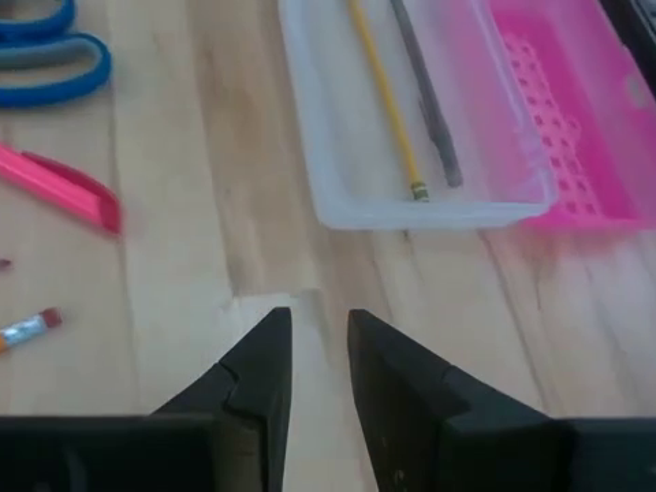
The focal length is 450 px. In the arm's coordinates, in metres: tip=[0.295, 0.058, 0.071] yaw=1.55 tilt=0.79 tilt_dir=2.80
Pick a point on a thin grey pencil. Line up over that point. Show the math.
Thin grey pencil: at (436, 127)
Where the gripper would land: (239, 367)
Error right in the picture ≈ 0.118 m
Error up in the picture ≈ 0.146 m
Picture right, in the arm's axes = (cos(yaw), sin(yaw)) = (cos(1.55), sin(1.55)) = (0.021, 1.000)
Picture up, in the arm's axes = (-sin(yaw), cos(yaw)) = (-1.000, 0.021)
Move = error right × picture right + error up × picture up = 0.118 × (0.021, 1.000) + 0.146 × (-1.000, 0.021) = (-0.144, 0.121) m
Goal = tip + move = (0.295, 0.058) + (-0.144, 0.121) = (0.151, 0.179) m
Length of the move = √((-0.144)² + 0.121²) = 0.188 m
Lined up to begin with (within 0.02 m)? 0.188 ≥ 0.02, so no
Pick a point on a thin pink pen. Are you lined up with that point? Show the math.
Thin pink pen: at (36, 172)
Where the gripper would land: (239, 367)
Error right in the picture ≈ -0.092 m
Error up in the picture ≈ 0.073 m
Picture right, in the arm's axes = (cos(yaw), sin(yaw)) = (cos(1.55), sin(1.55)) = (0.021, 1.000)
Picture up, in the arm's axes = (-sin(yaw), cos(yaw)) = (-1.000, 0.021)
Move = error right × picture right + error up × picture up = -0.092 × (0.021, 1.000) + 0.073 × (-1.000, 0.021) = (-0.075, -0.090) m
Goal = tip + move = (0.295, 0.058) + (-0.075, -0.090) = (0.220, -0.032) m
Length of the move = √((-0.075)² + (-0.090)²) = 0.117 m
Lined up (within 0.02 m)? 0.117 ≥ 0.02, so no
